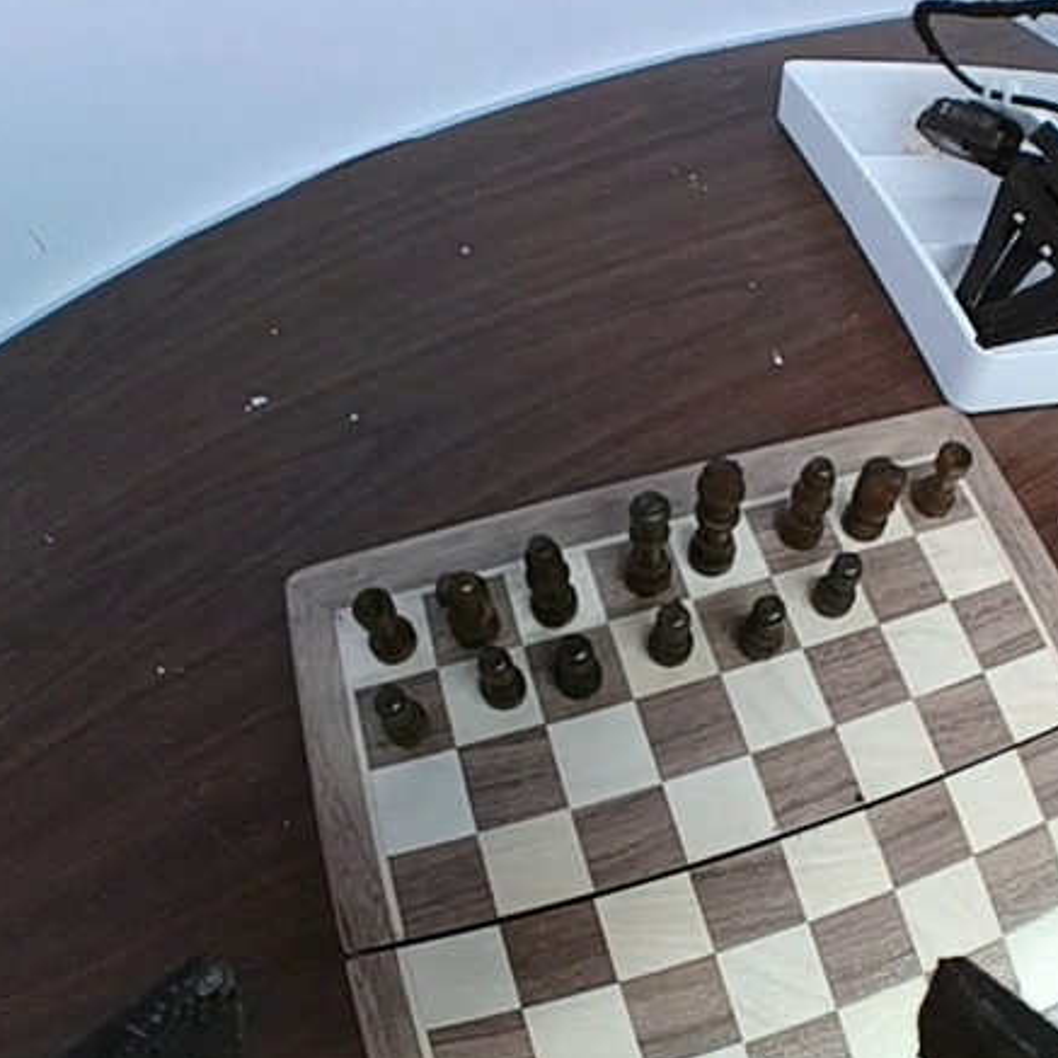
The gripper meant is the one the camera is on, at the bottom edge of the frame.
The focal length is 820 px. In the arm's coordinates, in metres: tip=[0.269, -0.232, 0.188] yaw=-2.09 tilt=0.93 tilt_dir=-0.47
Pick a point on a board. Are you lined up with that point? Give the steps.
Board: pixel (909, 756)
Going straight down, the gripper lands at: (610, 1009)
Error right in the image ≈ 0.101 m
Error up in the image ≈ 0.077 m
Image right, in the arm's axes = (cos(yaw), sin(yaw)) = (cos(-2.09), sin(-2.09)) = (-0.496, -0.868)
Image up, in the arm's axes = (-sin(yaw), cos(yaw)) = (0.868, -0.496)
Move = error right × image right + error up × image up = 0.101 × (-0.496, -0.868) + 0.077 × (0.868, -0.496) = (0.017, -0.126) m
Goal = tip + move = (0.269, -0.232) + (0.017, -0.126) = (0.286, -0.358) m
Length of the move = √(0.017² + (-0.126)²) = 0.127 m
Lined up (within 0.02 m)? 0.127 ≥ 0.02, so no
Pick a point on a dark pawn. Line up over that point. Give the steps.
Dark pawn: pixel (393, 640)
Going straight down, the gripper lands at: (610, 1009)
Error right in the image ≈ -0.074 m
Error up in the image ≈ 0.119 m
Image right, in the arm's axes = (cos(yaw), sin(yaw)) = (cos(-2.09), sin(-2.09)) = (-0.496, -0.868)
Image up, in the arm's axes = (-sin(yaw), cos(yaw)) = (0.868, -0.496)
Move = error right × image right + error up × image up = -0.074 × (-0.496, -0.868) + 0.119 × (0.868, -0.496) = (0.140, 0.005) m
Goal = tip + move = (0.269, -0.232) + (0.140, 0.005) = (0.409, -0.227) m
Length of the move = √(0.140² + 0.005²) = 0.140 m
Already lined up (within 0.02 m)? 0.140 ≥ 0.02, so no
